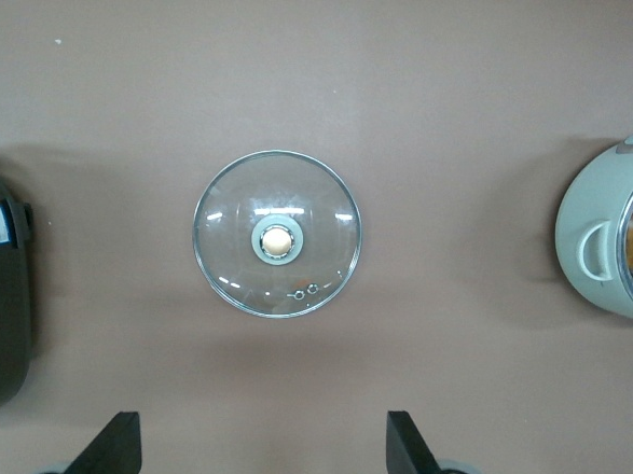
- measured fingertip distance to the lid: 16.8 inches
